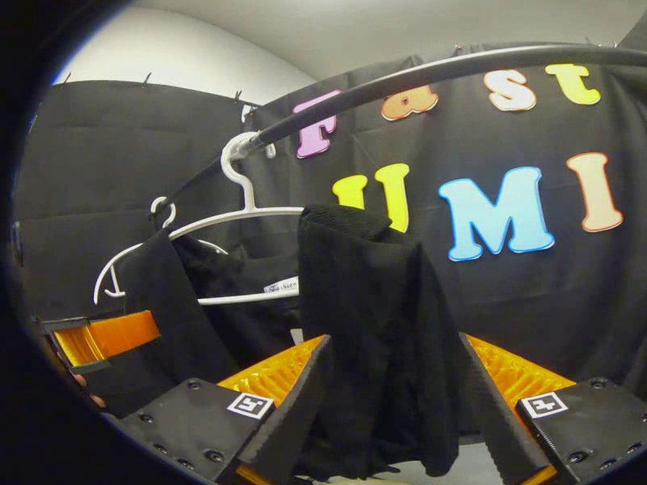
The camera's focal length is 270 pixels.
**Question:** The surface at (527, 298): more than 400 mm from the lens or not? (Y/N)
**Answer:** Y

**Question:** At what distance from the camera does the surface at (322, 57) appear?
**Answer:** around 2027 mm

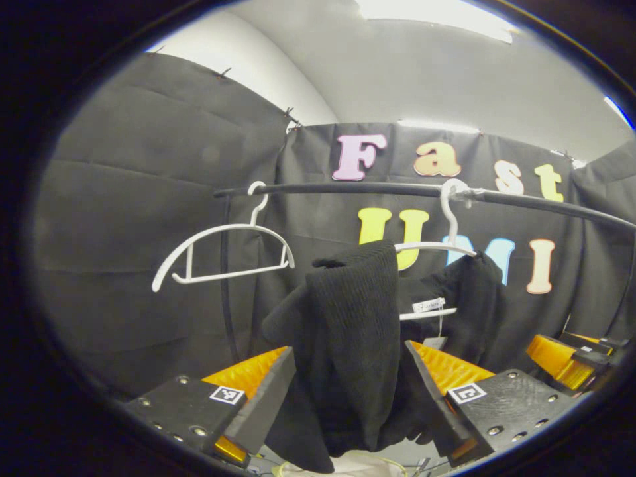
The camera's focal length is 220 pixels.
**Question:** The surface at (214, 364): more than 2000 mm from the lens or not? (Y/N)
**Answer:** N

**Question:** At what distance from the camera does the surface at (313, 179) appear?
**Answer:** around 1110 mm

